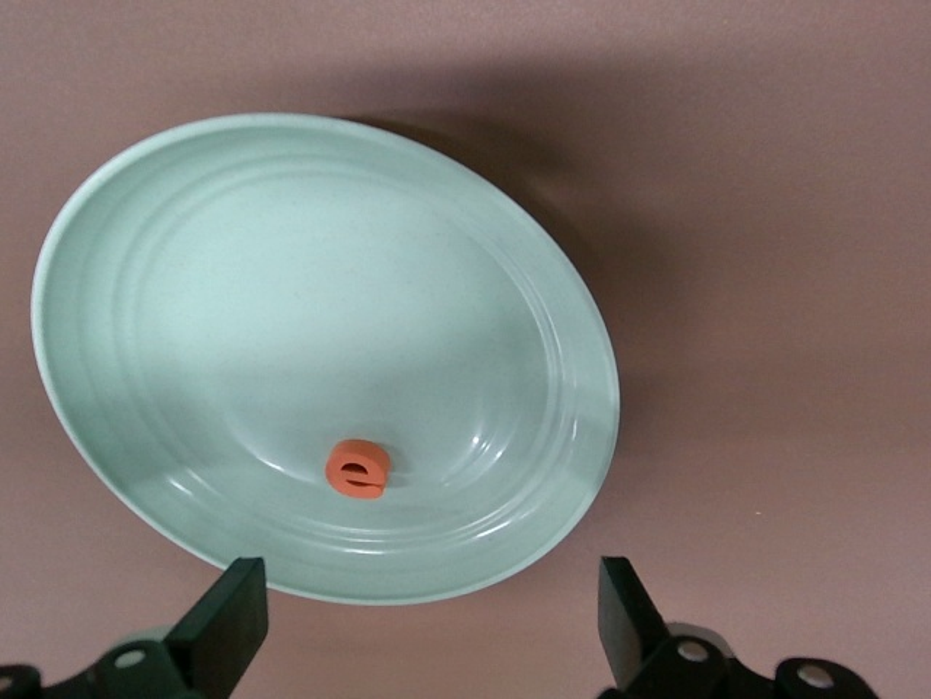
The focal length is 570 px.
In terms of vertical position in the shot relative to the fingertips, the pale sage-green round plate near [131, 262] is further up.
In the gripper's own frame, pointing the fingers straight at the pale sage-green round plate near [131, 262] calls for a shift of 4 inches left and 4 inches up.
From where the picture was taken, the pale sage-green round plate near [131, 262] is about 7 inches away.
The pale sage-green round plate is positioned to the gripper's left.
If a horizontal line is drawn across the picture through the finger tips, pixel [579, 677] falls below it.
